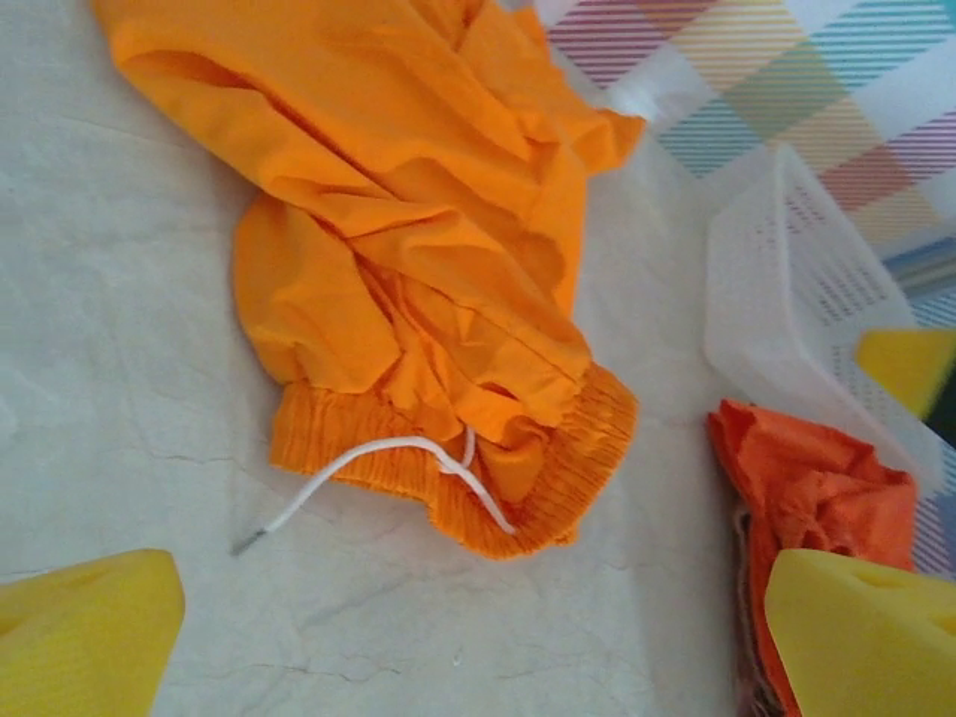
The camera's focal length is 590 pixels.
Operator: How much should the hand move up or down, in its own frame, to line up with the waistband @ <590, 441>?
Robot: down: 11.1 cm
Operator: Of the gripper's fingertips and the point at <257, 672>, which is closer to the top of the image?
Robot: the gripper's fingertips
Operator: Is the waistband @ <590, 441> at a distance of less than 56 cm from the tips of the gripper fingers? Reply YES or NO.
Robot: YES
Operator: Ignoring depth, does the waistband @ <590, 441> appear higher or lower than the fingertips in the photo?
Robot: higher
